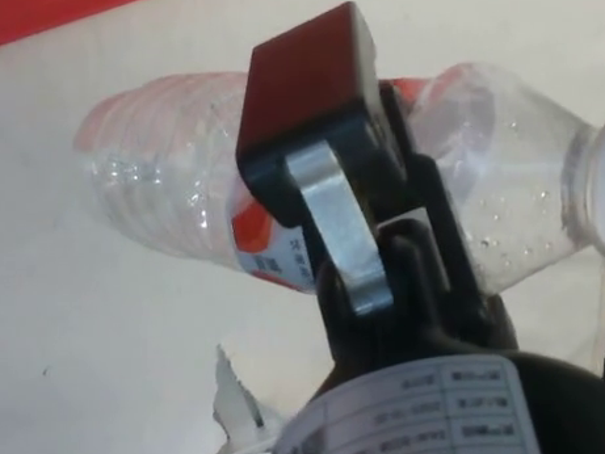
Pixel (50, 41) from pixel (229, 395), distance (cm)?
approximately 42.6 centimeters
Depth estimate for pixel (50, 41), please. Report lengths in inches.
approximately 19.7 inches
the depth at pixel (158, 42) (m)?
approximately 0.523 meters
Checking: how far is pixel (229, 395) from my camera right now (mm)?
approximately 804 millimeters
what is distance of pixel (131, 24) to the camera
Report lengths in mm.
approximately 509 millimeters
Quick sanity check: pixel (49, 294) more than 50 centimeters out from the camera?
yes
